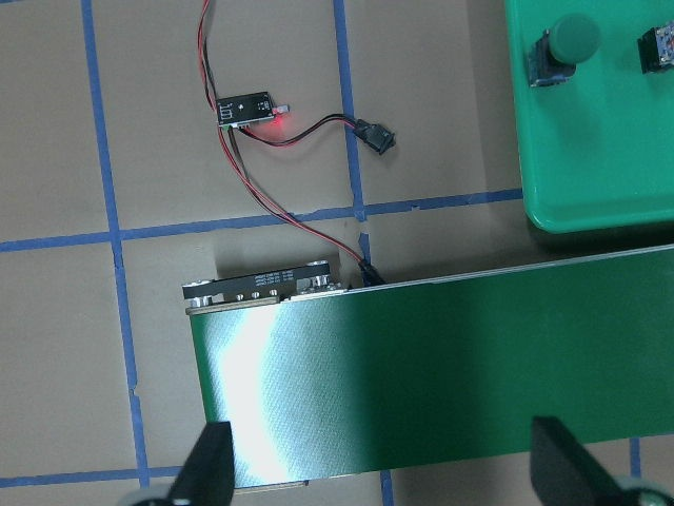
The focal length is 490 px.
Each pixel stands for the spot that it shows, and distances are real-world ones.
Compute the norm of the vector from point (519, 143) to point (385, 255). Tell me briefly.
Answer:
15.8 cm or so.
What's the as-the-crow-flies distance from point (310, 261) to point (77, 178)? Tell me briefly.
Answer:
It's about 24.3 cm.
Where along the depth axis is point (77, 178), counting from the camera? Tell me briefly.
Answer:
About 47.7 cm.
I'm trying to figure out if point (114, 372) or point (593, 337) is closer to the camera. Which? Tell me briefly.
Answer:
Point (593, 337), I think.
How far off is point (519, 143) from whoever took this picture? Tell me briefly.
Answer:
Close to 44.1 cm.
